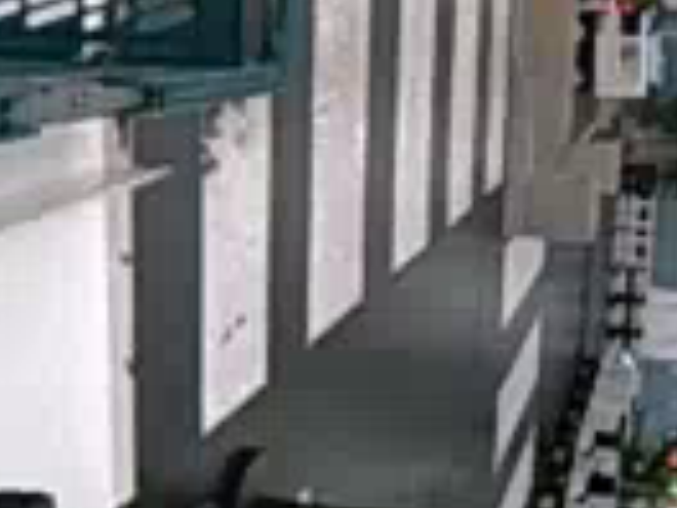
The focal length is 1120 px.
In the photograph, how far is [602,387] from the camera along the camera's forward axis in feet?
38.931

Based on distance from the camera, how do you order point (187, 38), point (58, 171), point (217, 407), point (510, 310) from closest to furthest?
1. point (187, 38)
2. point (58, 171)
3. point (217, 407)
4. point (510, 310)

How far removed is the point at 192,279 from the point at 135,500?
0.488 meters

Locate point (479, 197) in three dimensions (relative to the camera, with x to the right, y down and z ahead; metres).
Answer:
(0.749, -0.299, 5.782)

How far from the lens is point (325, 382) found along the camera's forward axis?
3592mm

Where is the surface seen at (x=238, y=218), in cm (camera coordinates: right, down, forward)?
(-23.6, -9.3, 279.1)

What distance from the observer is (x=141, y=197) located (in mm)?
2299

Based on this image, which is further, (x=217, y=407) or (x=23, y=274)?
(x=217, y=407)

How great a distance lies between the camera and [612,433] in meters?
10.337

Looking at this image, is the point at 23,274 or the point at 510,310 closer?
the point at 23,274

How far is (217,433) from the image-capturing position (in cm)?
279.5

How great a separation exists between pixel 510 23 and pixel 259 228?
372.8 centimetres

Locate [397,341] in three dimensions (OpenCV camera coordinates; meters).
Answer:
(0.244, 0.337, 4.405)

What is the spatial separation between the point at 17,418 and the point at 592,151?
7.757m

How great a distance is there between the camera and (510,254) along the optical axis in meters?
6.985

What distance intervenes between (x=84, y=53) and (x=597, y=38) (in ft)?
28.719

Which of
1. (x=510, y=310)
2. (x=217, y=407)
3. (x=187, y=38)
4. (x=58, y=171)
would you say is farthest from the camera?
(x=510, y=310)

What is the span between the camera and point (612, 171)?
27.097 ft

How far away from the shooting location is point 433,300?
16.466 feet

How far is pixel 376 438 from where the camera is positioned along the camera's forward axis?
4.265 m

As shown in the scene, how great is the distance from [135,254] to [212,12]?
1877mm

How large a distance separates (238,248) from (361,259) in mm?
1063
